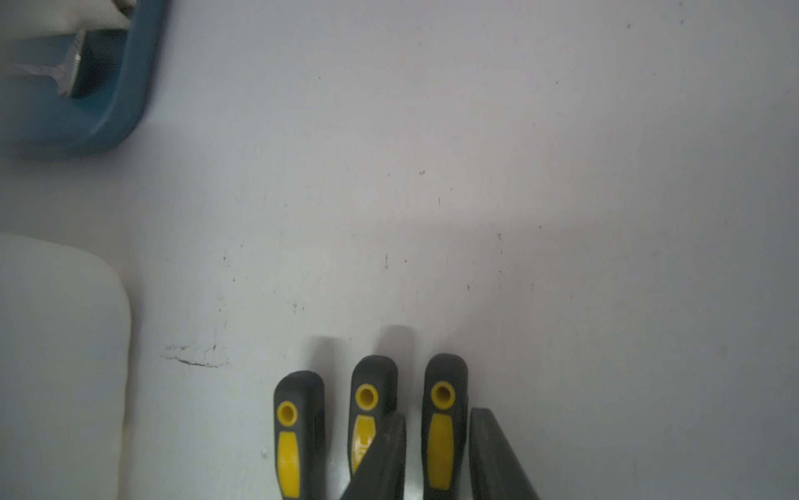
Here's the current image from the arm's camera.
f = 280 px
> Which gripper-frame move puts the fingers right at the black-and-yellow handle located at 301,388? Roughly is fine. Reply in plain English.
Approximately 5cm left, 0cm up and 1cm forward.
